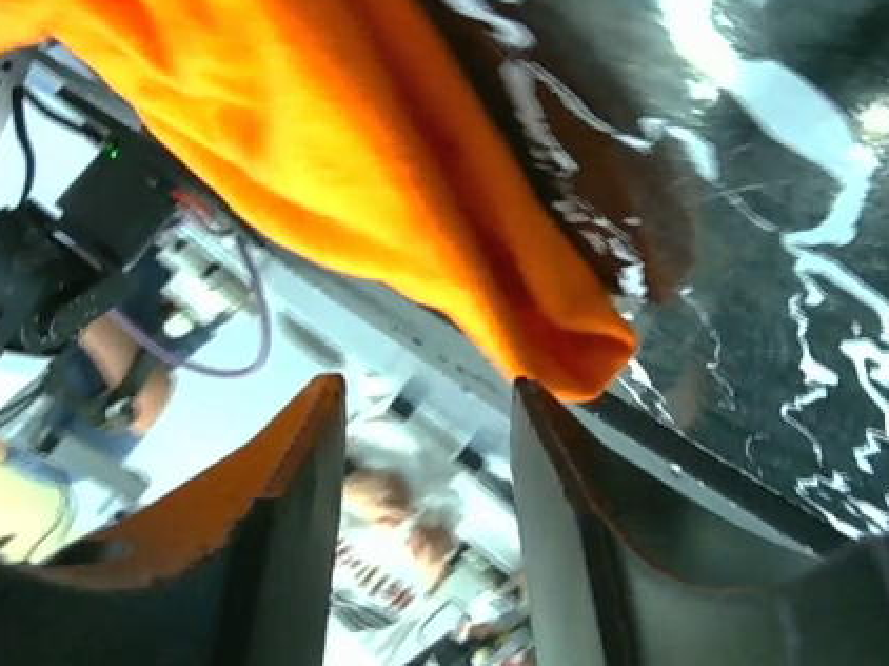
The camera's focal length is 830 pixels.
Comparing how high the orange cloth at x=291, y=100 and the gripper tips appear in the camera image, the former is higher.
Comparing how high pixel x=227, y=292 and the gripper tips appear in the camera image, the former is higher.
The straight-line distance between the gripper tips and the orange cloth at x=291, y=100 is 0.057 m.
